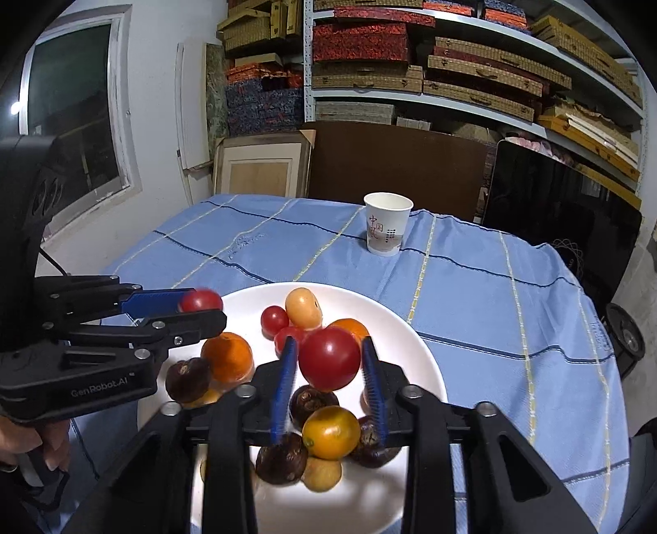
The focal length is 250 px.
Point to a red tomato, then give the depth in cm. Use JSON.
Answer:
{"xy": [201, 300], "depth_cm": 14.5}

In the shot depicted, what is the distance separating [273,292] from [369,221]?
0.597 feet

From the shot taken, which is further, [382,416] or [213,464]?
[382,416]

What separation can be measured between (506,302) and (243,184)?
1.37 meters

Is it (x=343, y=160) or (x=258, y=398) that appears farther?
(x=343, y=160)

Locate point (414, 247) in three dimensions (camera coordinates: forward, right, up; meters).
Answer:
(0.402, 0.141, 0.054)

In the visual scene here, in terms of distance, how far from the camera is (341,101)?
1.03 meters

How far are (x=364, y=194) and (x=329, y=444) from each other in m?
1.18

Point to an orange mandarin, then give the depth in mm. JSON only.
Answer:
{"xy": [228, 355], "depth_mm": 187}

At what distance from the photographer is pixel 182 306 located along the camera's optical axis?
0.14 m

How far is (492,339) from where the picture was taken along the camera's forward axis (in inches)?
9.88

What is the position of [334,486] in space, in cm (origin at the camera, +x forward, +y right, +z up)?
(13.9, 0.3, -15.1)

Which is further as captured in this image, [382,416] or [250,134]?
[250,134]

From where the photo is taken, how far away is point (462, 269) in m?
0.36

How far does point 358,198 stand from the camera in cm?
119.5

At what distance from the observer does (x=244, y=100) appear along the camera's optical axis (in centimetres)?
119.7

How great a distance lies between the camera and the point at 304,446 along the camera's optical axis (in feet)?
0.46

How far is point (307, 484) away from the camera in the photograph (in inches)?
5.18

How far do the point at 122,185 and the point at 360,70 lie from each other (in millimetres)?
1326

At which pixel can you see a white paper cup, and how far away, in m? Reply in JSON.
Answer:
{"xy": [386, 224], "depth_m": 0.347}

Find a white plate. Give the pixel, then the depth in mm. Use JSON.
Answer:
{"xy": [410, 341], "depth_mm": 217}
